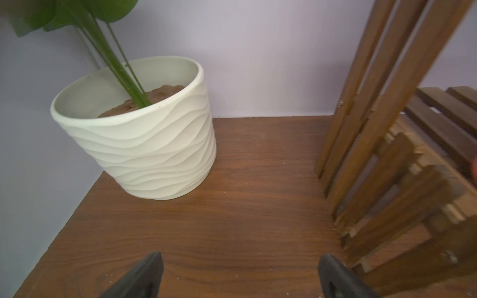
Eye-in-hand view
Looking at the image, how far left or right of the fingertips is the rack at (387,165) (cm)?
14.3 right
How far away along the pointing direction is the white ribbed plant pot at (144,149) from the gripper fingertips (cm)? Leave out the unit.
13.8
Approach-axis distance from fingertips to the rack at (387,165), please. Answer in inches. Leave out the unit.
3.1
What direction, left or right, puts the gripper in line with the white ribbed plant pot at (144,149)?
left
